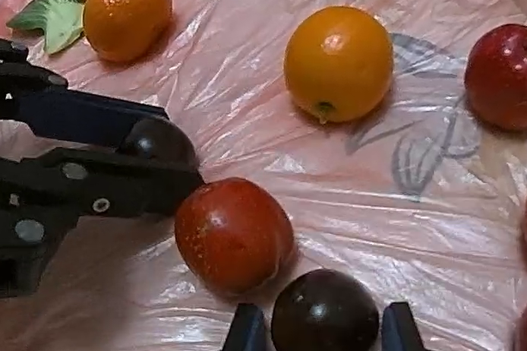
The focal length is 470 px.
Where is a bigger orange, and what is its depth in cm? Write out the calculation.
Position in the image: (337, 56)
Endpoints: (284, 64), (392, 64)
Apparent span = 392 - 284 = 108 px
Physical span ~ 3.7 cm
Distance = focal length * physical span / apparent span = 470 * 3.7 / 108 = 16.1 cm
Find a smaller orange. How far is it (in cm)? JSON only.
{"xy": [127, 12], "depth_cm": 17.9}
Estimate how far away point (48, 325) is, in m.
0.127
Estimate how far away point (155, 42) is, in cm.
19.8
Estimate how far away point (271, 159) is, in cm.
15.5
